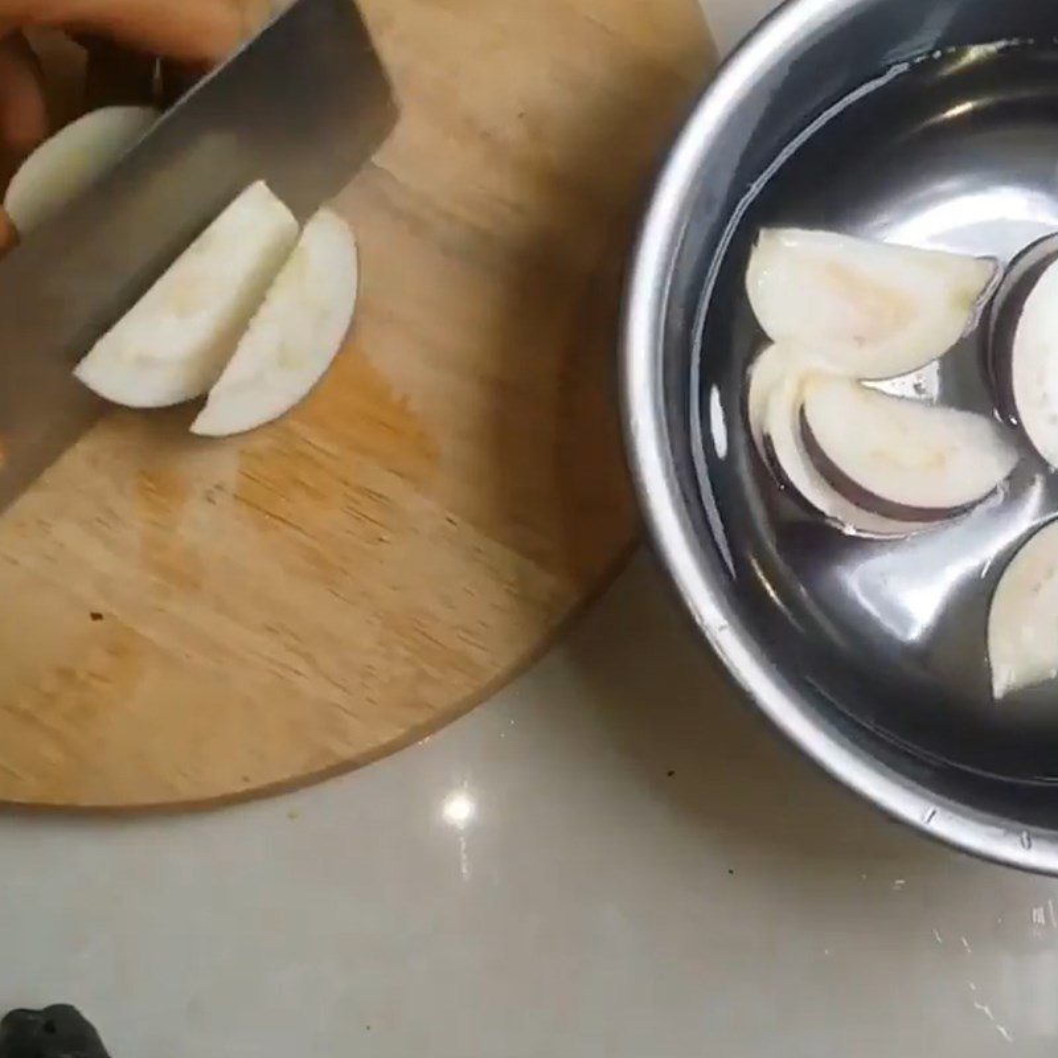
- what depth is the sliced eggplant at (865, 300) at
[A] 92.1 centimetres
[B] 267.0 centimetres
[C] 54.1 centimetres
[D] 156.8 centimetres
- C
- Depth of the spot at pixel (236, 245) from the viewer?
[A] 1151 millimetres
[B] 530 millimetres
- B
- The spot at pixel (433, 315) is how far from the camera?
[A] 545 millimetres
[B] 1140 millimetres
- A
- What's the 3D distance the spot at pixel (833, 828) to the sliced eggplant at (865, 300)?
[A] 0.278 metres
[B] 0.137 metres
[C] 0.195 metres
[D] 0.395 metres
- B
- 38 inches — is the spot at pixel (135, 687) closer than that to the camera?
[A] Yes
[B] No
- A
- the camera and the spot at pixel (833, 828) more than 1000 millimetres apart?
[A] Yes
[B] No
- B
